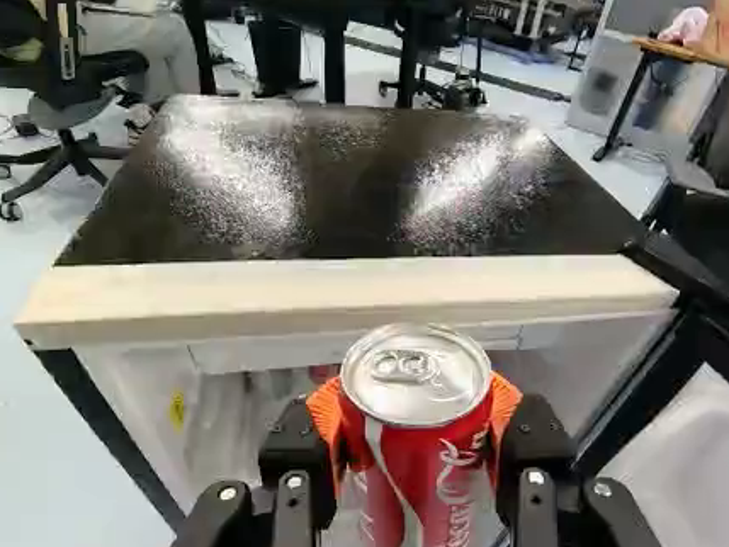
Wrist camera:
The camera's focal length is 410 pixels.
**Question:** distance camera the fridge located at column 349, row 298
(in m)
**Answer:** around 0.247 meters

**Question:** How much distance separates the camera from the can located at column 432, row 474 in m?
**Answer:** around 0.131 meters

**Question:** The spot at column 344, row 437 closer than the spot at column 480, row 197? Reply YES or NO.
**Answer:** YES

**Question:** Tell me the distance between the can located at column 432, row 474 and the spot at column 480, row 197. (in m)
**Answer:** around 0.291 meters

